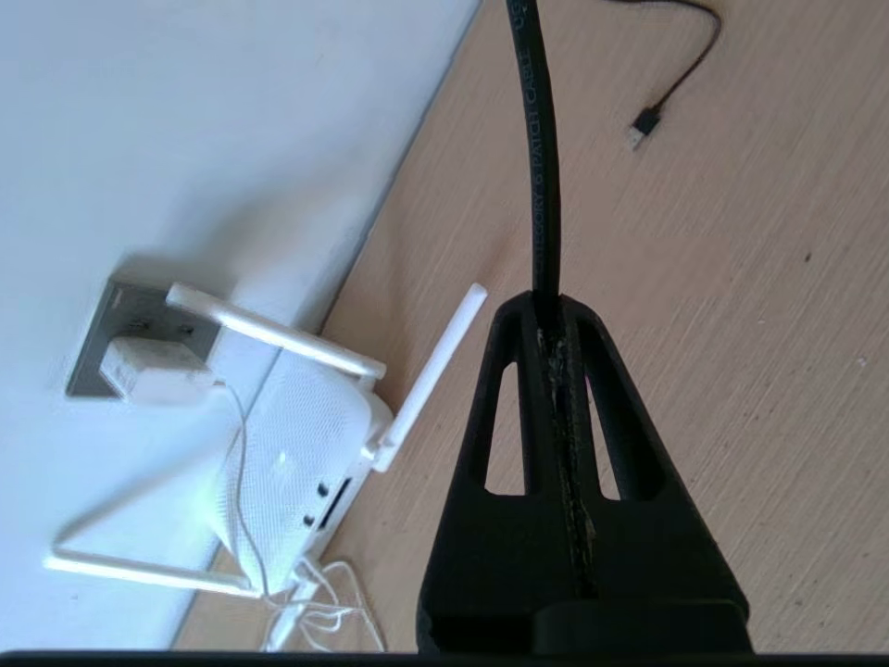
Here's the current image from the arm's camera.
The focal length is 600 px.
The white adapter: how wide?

1.8 inches

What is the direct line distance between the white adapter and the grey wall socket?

1.6 inches

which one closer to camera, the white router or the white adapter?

The white adapter

